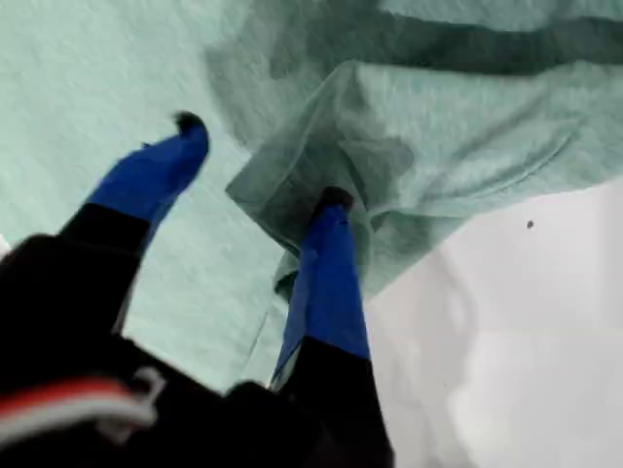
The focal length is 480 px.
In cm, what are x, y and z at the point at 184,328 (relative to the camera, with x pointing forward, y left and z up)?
(27.6, 7.1, -5.4)

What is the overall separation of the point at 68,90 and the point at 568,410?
0.875 feet

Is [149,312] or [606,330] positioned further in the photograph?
[149,312]

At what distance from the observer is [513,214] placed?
0.588ft

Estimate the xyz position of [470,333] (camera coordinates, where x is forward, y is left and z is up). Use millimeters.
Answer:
(216, -73, -45)

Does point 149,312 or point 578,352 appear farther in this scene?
point 149,312

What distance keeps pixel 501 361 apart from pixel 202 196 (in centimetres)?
15.5

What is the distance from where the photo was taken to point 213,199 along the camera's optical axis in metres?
0.217

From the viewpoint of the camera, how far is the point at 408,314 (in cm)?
22.1

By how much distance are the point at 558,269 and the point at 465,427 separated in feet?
0.358

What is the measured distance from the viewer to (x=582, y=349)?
203mm

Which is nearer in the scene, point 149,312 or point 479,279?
point 479,279

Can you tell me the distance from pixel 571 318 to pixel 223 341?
0.175 meters

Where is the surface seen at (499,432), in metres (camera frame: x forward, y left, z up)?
(0.244, -0.097, -0.100)

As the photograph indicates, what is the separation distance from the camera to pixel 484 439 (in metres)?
0.251

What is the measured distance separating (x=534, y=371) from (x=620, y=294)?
5.4 cm

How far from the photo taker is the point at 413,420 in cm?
26.0

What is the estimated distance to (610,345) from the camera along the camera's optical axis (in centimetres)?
19.8

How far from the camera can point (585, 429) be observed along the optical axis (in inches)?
8.91

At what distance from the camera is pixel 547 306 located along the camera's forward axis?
7.73 inches

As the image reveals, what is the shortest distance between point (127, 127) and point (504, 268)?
0.170 meters
